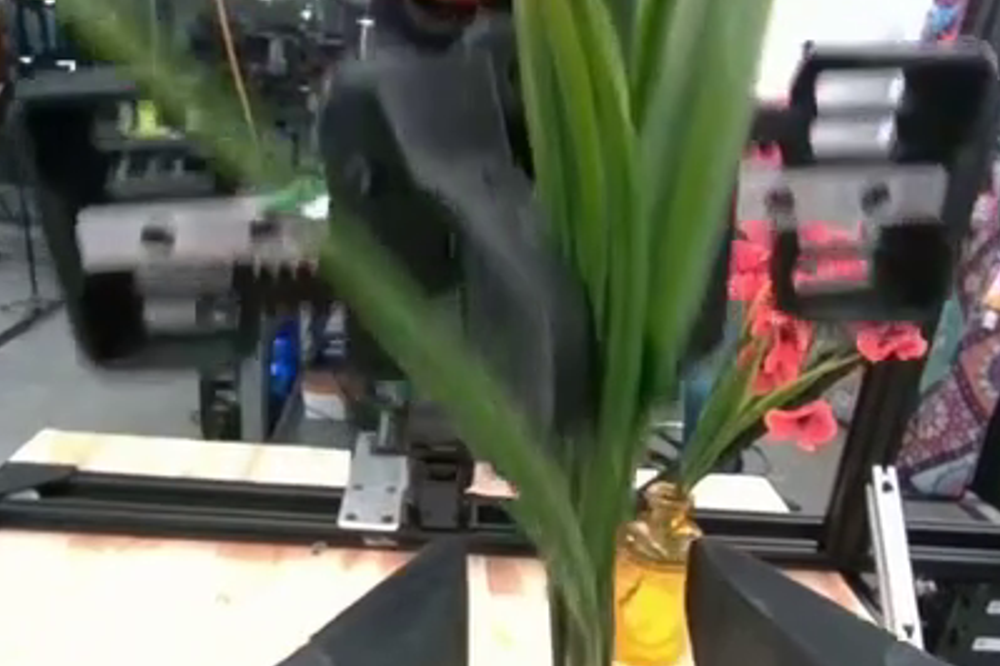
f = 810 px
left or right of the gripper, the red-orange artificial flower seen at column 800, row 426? right
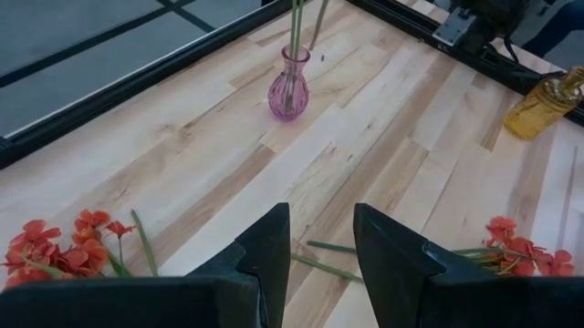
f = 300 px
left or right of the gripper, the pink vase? left
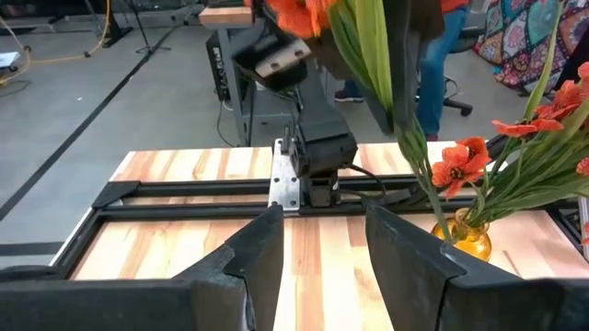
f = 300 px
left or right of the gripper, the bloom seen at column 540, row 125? right
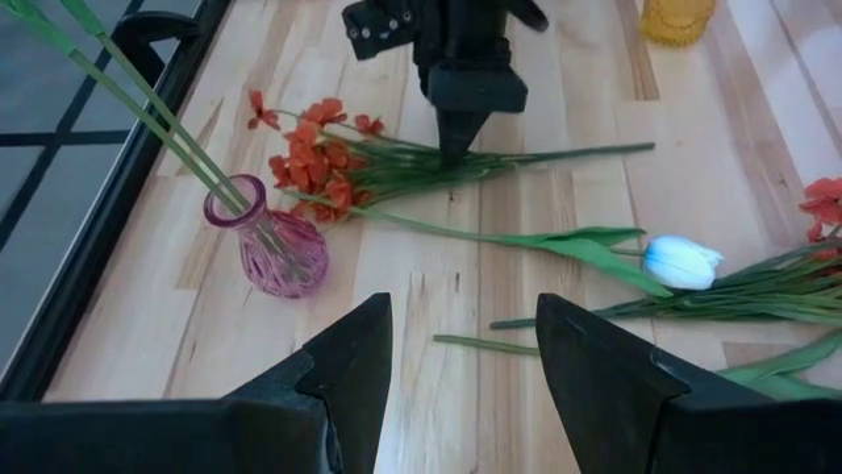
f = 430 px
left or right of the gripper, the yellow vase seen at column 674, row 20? right
